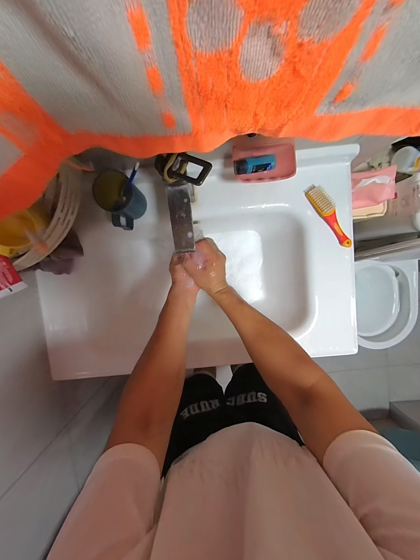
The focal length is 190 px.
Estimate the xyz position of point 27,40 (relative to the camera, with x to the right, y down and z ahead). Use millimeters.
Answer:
(-86, -112, 91)

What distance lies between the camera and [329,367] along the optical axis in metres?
1.586

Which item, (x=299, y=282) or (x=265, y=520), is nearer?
(x=265, y=520)

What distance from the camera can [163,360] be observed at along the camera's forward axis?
34.8cm

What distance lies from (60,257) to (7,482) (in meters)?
0.474

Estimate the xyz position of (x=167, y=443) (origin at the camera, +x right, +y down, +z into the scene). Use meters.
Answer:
(-0.067, 0.257, 0.306)

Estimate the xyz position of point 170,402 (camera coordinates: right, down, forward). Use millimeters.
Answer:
(-67, 207, 329)

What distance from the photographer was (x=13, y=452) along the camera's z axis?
40.8 cm

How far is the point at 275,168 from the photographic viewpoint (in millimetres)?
407

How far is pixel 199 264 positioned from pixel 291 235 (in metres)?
0.292

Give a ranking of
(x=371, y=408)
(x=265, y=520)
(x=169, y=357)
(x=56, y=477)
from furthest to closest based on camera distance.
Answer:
(x=371, y=408) → (x=56, y=477) → (x=169, y=357) → (x=265, y=520)

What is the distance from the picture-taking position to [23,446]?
42.9 centimetres

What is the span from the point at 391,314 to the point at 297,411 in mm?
1071

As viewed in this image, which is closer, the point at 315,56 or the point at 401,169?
the point at 315,56

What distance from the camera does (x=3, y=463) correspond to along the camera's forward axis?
1.272 ft

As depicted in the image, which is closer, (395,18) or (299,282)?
(395,18)

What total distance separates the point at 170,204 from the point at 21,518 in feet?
2.406

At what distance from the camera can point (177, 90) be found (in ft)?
0.388

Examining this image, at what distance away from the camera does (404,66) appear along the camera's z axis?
0.383ft

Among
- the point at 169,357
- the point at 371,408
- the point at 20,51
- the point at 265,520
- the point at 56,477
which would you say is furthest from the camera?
the point at 371,408

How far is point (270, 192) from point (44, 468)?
942 millimetres

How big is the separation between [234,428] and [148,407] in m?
0.196

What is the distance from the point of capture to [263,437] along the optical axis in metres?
0.316
